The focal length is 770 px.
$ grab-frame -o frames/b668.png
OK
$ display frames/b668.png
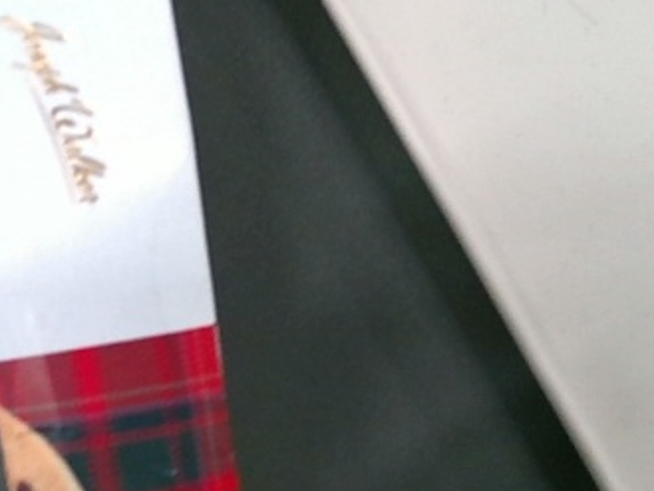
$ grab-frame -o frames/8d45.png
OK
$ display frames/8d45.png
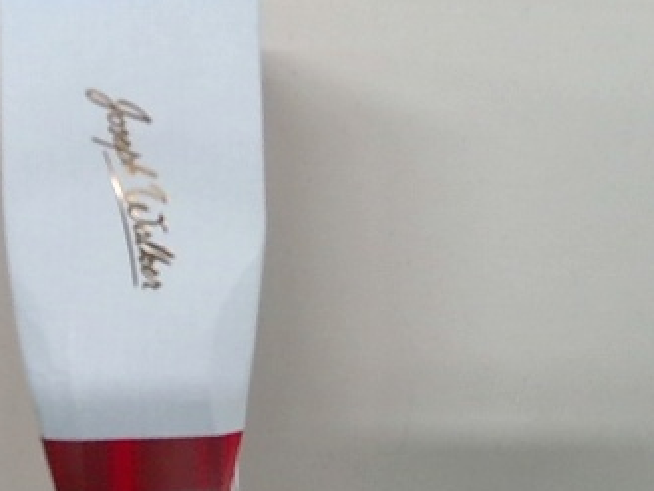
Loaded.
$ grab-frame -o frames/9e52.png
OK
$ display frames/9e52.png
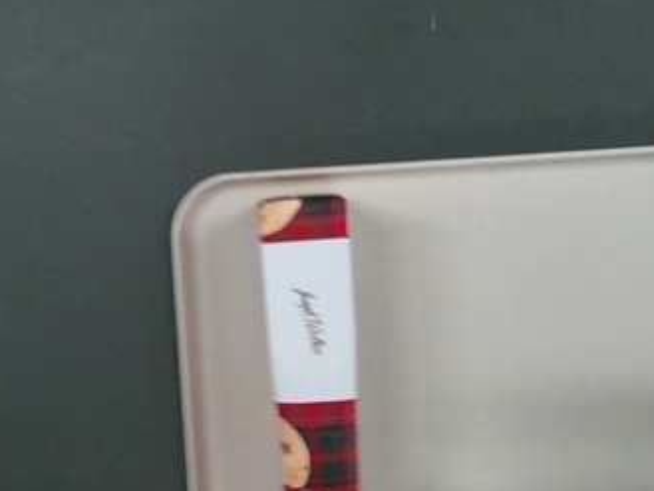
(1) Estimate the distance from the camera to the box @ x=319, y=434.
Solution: ~33.8 cm.
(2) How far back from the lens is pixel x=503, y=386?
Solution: ~41.9 cm.
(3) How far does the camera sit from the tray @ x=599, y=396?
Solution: ~41.9 cm.
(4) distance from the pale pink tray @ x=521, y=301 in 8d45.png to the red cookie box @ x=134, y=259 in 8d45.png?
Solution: ~15.6 cm.
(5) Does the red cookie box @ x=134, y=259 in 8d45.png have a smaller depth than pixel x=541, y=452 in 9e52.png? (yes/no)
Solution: Yes.
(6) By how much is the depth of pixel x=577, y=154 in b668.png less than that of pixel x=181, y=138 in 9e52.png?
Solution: 20.1 cm.
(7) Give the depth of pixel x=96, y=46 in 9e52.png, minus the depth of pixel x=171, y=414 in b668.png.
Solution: 30.1 cm.
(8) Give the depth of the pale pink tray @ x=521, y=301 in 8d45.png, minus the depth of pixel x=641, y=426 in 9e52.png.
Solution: -18.0 cm.
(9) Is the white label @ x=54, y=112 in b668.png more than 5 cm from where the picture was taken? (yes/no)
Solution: Yes.
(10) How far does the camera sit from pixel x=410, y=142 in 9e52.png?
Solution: ~41.4 cm.
